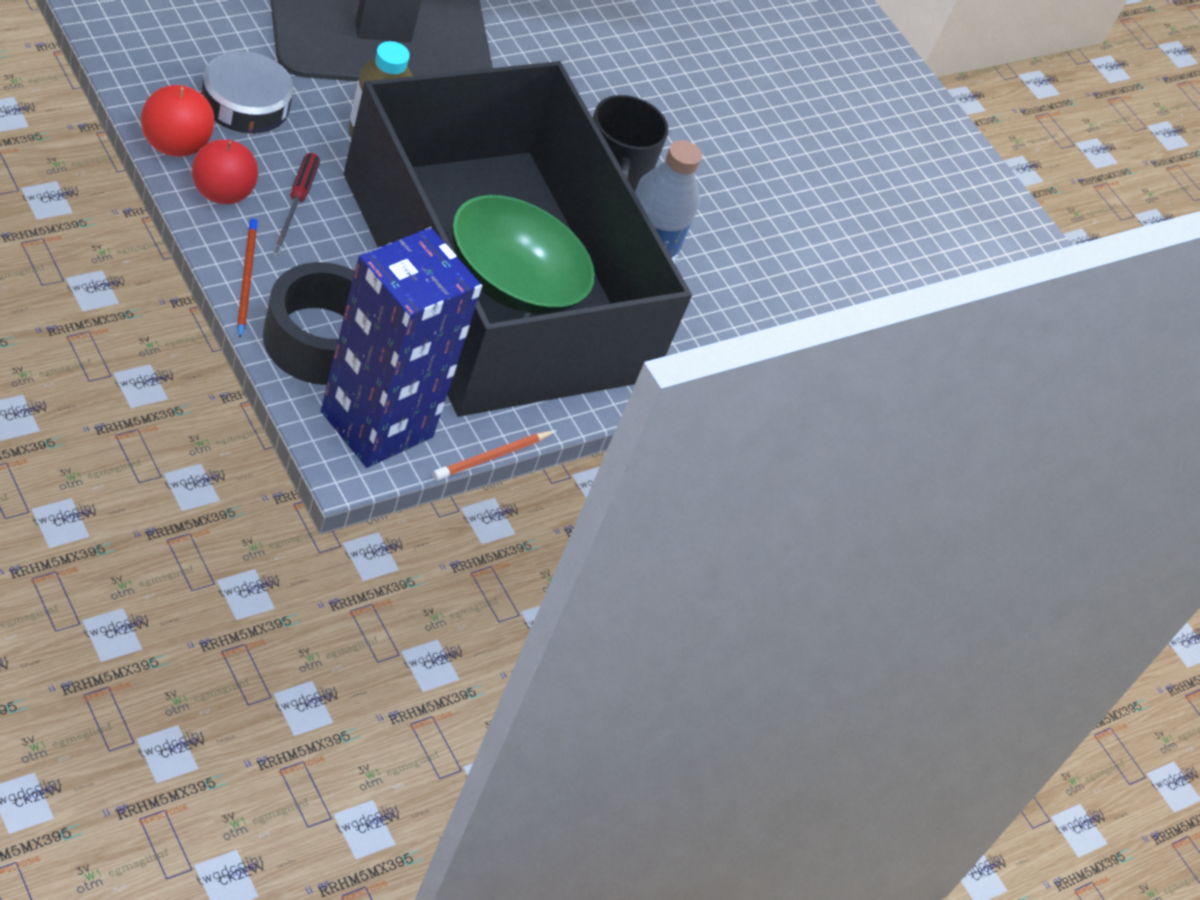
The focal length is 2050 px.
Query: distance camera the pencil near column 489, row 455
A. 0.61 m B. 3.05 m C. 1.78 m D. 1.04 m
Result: C. 1.78 m
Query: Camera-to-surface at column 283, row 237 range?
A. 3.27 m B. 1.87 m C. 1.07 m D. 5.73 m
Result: B. 1.87 m
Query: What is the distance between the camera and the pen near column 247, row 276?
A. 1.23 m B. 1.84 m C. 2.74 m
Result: B. 1.84 m
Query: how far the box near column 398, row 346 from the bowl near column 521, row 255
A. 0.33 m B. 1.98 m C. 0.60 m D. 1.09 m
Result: A. 0.33 m
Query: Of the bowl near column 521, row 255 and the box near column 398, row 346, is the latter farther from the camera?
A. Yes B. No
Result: B. No
